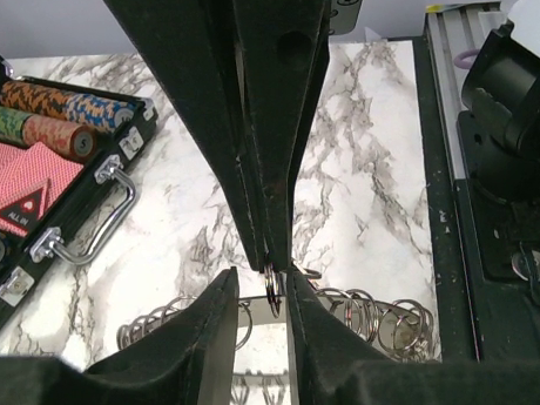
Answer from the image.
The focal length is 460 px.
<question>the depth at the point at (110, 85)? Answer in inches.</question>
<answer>24.0 in</answer>
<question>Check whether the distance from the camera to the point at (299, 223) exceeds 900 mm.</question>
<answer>No</answer>
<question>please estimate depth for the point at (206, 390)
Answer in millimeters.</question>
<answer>76 mm</answer>
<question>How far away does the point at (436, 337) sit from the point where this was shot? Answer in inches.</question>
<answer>13.4 in</answer>
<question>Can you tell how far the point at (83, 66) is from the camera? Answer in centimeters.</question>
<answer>64.7 cm</answer>
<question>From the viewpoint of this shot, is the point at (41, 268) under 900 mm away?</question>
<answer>Yes</answer>
